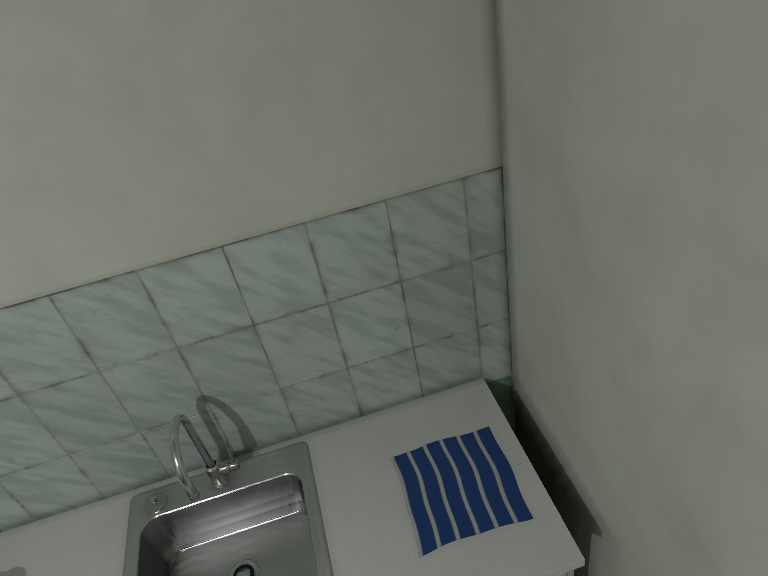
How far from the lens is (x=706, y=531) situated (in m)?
1.003

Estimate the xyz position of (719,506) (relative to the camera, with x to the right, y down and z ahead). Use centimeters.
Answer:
(53.9, 35.1, 94.2)

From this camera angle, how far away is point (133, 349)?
146.6 cm

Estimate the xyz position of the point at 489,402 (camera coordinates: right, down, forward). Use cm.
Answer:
(32.0, 34.7, 177.8)

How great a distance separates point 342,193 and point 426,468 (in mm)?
801

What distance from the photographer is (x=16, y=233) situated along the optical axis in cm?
123.0

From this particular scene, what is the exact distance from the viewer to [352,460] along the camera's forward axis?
5.570ft

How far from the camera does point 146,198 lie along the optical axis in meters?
1.257

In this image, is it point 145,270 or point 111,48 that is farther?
point 145,270

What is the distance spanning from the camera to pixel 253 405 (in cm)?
167.9

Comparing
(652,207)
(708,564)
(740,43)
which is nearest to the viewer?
(740,43)

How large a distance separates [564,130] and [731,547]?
0.755 m

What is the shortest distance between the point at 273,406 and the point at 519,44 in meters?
1.150

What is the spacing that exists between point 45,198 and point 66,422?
0.652 meters

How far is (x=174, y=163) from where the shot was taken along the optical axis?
123.0 cm

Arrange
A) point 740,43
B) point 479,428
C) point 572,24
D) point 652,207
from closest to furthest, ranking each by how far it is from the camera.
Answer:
point 740,43, point 652,207, point 572,24, point 479,428

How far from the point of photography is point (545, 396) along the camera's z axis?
1638mm

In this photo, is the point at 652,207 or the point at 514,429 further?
the point at 514,429

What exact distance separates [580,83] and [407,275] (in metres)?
0.703

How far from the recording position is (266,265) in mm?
1425

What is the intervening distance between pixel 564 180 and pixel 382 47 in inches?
18.05

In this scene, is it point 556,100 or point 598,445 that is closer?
point 556,100

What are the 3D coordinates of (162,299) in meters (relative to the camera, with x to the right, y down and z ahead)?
(-0.531, 0.028, 1.405)
